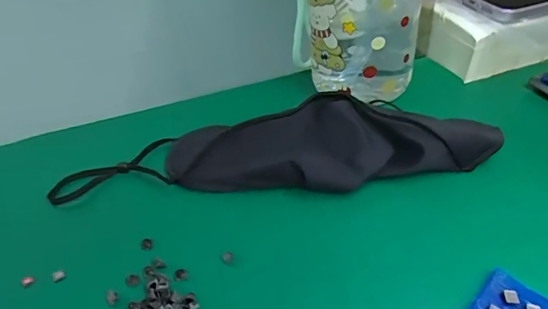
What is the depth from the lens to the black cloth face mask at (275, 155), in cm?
27.7
